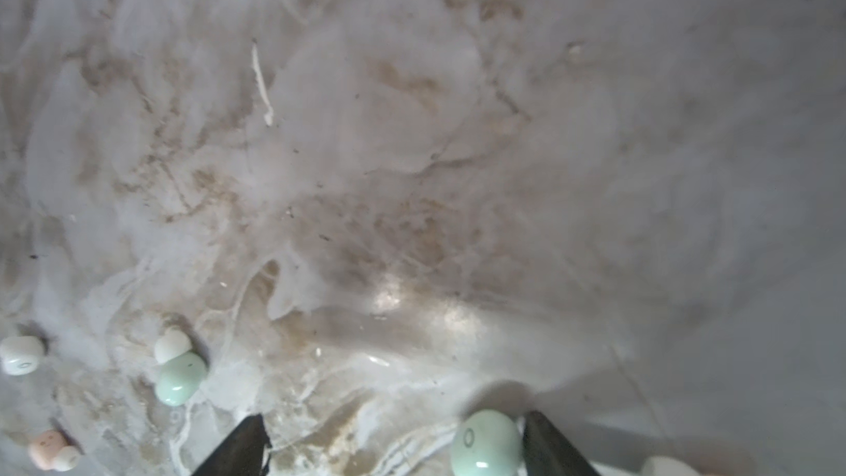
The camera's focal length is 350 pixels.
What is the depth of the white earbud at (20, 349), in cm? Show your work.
Actual span ≈ 1.9 cm
Opposite edges: (20, 335), (20, 375)
Span in the image = 375 - 335 = 40 px
Depth = focal length * actual span / span in the image = 350 * 1.9 / 40 = 16.6 cm
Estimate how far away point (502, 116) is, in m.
0.074
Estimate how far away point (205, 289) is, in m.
0.125
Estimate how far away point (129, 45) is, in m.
0.103
